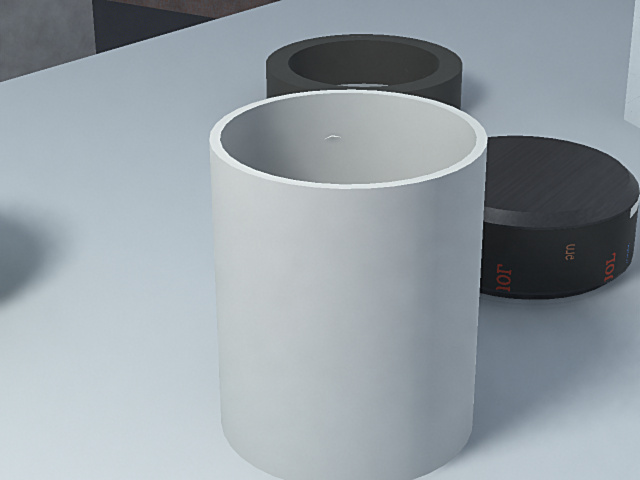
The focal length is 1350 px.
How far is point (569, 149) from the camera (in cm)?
53.5
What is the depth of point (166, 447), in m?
0.409
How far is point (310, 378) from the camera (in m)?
0.375
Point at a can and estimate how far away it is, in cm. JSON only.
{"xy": [554, 218], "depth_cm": 47.9}
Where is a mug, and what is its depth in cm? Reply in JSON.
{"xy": [347, 282], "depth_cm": 36.0}
